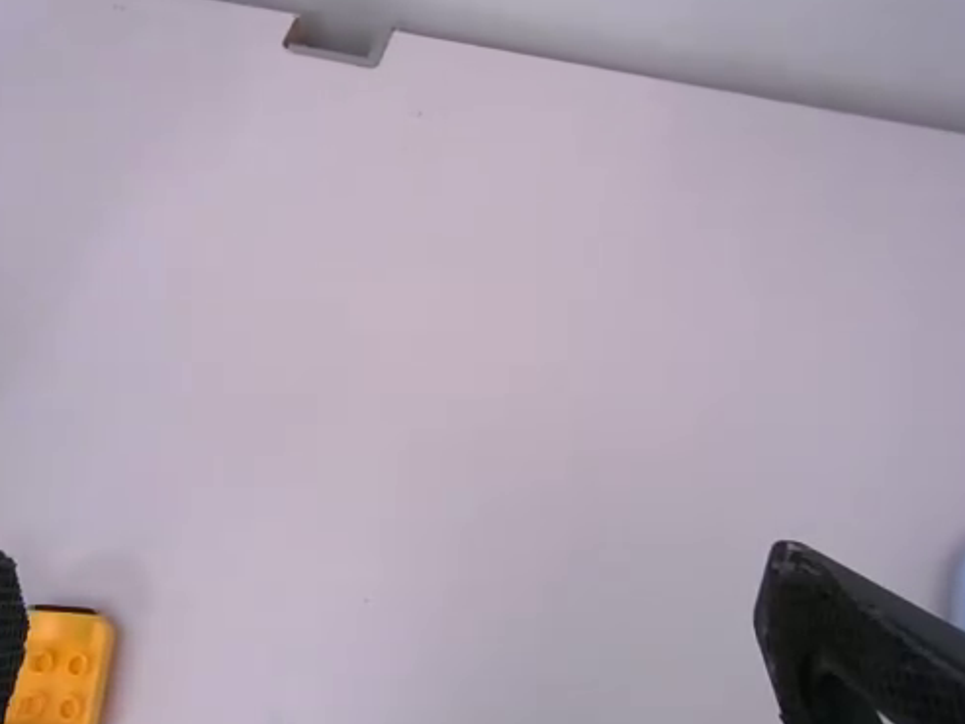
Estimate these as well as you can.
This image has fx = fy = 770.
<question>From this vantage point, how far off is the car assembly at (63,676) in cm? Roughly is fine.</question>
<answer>31</answer>
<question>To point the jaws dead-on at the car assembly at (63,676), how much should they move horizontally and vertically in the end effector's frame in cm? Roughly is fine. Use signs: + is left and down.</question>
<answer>+13, +20</answer>
